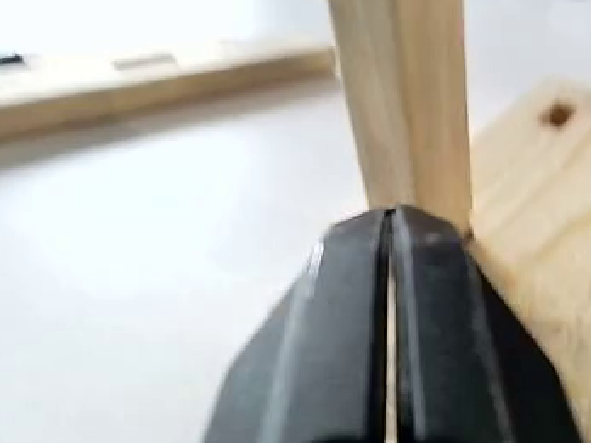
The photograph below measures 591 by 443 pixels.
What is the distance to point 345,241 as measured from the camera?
78mm

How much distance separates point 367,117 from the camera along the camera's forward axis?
124 mm

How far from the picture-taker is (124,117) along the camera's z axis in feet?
0.780

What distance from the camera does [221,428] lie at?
0.063m

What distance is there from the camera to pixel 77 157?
0.214m

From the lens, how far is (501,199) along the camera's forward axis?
179 mm

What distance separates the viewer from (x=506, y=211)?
6.85 inches
